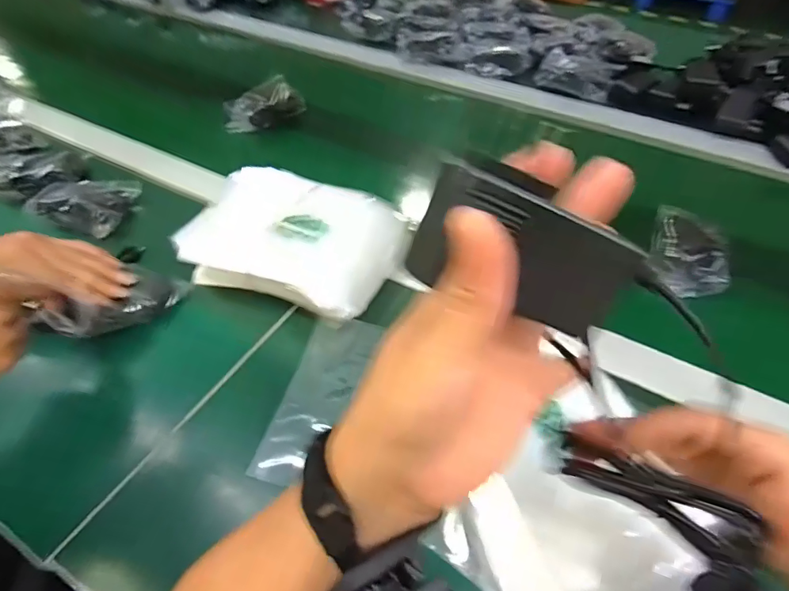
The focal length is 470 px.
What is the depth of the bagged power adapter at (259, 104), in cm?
76.9
